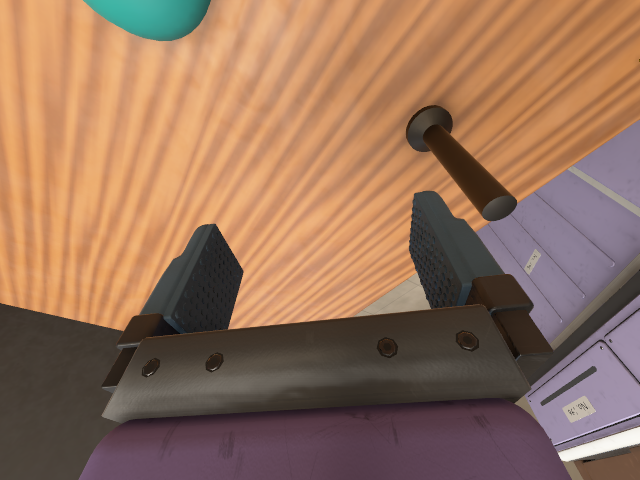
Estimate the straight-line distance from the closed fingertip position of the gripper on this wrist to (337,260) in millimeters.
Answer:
271

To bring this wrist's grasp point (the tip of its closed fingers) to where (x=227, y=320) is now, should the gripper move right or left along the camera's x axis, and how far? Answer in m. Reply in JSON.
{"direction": "left", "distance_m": 0.044}

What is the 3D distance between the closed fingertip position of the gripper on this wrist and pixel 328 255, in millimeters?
261

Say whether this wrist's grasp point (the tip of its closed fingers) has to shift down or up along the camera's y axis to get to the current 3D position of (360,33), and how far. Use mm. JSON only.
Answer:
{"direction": "up", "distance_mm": 169}

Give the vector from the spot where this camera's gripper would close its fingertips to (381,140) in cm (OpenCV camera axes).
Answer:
(6.7, -10.5, 13.7)

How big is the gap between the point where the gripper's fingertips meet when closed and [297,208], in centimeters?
20.3

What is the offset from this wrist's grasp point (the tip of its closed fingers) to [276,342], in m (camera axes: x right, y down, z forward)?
(-0.010, 0.028, -0.067)

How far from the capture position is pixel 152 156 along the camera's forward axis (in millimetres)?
277

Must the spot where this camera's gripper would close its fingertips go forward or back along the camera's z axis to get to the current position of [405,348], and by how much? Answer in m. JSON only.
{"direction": "back", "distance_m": 0.073}

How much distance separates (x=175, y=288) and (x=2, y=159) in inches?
14.29

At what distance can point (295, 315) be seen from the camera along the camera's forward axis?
0.512m

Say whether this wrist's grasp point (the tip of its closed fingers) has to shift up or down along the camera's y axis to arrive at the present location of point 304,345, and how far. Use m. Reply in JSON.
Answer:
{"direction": "down", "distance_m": 0.028}

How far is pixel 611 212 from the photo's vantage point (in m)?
0.371

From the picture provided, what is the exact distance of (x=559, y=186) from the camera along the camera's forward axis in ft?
1.487

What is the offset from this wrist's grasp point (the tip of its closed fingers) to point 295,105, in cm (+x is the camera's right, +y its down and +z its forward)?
(-2.2, -12.9, 11.2)

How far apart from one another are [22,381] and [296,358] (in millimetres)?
1962

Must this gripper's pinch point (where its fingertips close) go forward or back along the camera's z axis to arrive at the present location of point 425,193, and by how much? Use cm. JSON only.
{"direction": "back", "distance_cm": 2.2}

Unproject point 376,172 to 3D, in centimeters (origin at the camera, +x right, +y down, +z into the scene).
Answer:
(6.6, -7.9, 29.4)

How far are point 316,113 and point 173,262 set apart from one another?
20.5 cm

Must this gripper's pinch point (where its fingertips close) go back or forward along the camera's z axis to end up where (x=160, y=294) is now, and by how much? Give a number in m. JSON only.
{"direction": "back", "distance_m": 0.038}
